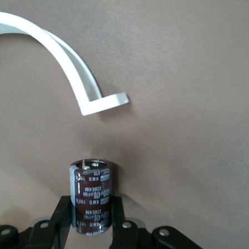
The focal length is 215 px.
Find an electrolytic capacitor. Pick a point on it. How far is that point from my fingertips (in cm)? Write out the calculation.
Where the fingertips would meet: pixel (90, 216), depth ≈ 16.4 cm
Electrolytic capacitor: pixel (90, 194), depth ≈ 13.9 cm
Forward = object depth - fingertip depth = 13.9 - 16.4 = -2.5 cm
Right of the fingertips ≈ 0.2 cm
Down from the fingertips ≈ -2.4 cm
Total distance = √(forward² + right² + down²) = √((-2.5)² + 0.2² + (-2.4)²) = 3.5 cm
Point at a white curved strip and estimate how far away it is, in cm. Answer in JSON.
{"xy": [9, 27], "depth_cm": 15.3}
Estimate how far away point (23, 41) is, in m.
0.163
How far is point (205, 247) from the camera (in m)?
0.155
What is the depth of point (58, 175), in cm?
17.6
